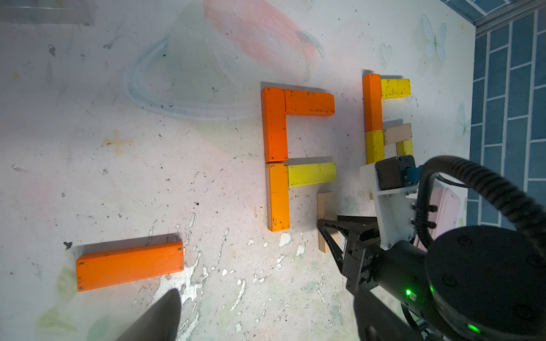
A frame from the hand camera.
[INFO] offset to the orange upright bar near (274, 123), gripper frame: 10 millimetres right; 39 millimetres up; 194 millimetres forward
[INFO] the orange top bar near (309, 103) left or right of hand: right
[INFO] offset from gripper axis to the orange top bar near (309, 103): 61 millimetres right; 60 millimetres up
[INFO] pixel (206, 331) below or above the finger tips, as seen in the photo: below
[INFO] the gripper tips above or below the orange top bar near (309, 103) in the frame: below
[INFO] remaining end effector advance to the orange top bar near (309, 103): 228 millimetres
